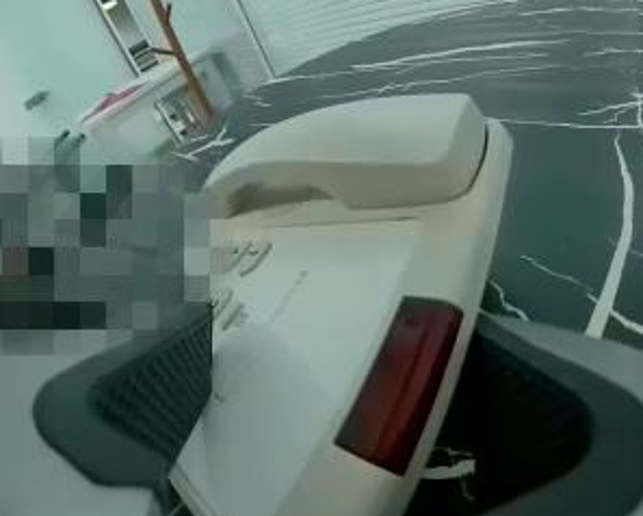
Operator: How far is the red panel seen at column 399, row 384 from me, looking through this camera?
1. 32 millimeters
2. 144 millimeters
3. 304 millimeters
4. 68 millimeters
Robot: 4
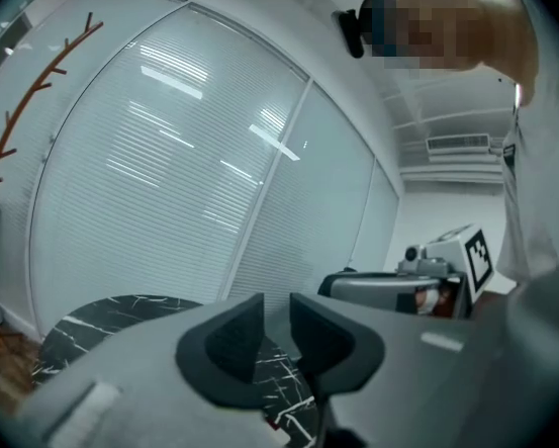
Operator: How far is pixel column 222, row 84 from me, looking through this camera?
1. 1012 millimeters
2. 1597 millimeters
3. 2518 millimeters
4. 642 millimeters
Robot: 4
